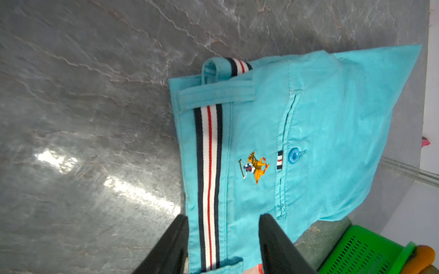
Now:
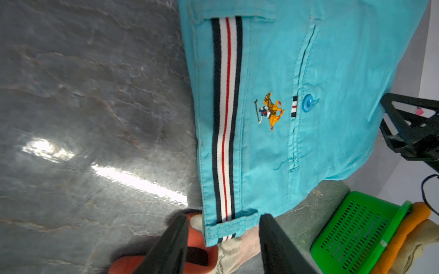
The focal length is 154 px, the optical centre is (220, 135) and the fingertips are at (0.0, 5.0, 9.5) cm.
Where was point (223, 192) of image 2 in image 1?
[208, 242]
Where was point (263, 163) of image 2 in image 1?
[248, 214]
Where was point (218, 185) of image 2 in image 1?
[203, 235]
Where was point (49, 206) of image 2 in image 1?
[45, 257]
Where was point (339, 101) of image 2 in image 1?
[328, 149]
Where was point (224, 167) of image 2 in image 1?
[210, 218]
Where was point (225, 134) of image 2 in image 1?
[209, 190]
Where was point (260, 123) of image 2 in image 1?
[245, 178]
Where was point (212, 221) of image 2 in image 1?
[197, 270]
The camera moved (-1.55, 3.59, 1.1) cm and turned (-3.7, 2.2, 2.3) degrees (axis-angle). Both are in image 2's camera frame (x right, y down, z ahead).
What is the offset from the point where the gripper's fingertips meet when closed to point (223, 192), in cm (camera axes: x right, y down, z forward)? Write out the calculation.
In image 1: (208, 242)
Lens distortion: small, but non-square pixels can throw off triangulation
Depth ≈ 14.7 cm
Right of the camera ≈ 0.3 cm
Down from the camera ≈ 5.2 cm
From the fingertips = (right, down, depth) − fingertips = (0.3, 5.2, 14.7) − (0.0, 5.0, 9.5) = (0.3, 0.2, 5.2) cm
Between the fingers? no
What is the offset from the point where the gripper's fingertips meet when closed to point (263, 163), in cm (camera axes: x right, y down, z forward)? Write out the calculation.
In image 1: (248, 214)
Lens distortion: small, but non-square pixels can throw off triangulation
Depth ≈ 16.2 cm
Right of the camera ≈ 4.6 cm
Down from the camera ≈ 2.8 cm
From the fingertips = (right, down, depth) − fingertips = (4.6, 2.8, 16.2) − (0.0, 5.0, 9.5) = (4.6, -2.2, 6.7) cm
Between the fingers? no
